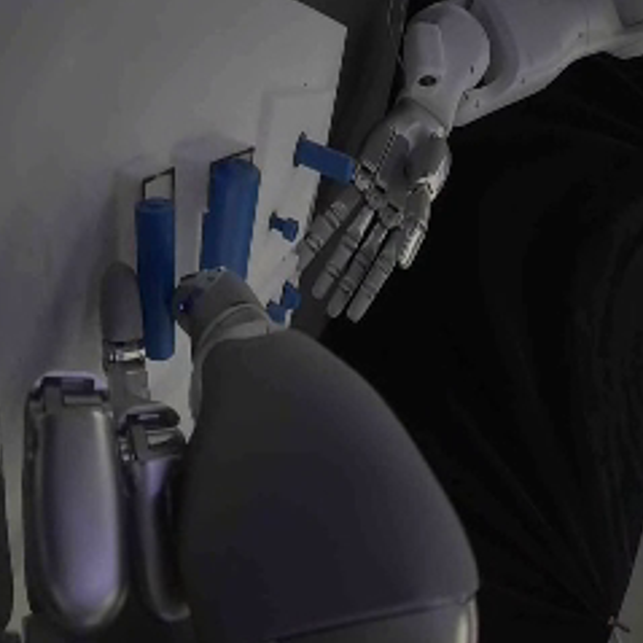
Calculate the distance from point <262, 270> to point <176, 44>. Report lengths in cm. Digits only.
19.0
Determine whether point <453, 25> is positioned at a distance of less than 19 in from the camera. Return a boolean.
true
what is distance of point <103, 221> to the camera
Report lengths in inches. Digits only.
4.9
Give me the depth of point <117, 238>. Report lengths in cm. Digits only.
13.4
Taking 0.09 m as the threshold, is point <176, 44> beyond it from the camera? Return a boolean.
true
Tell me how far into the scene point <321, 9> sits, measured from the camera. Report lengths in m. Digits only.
0.269
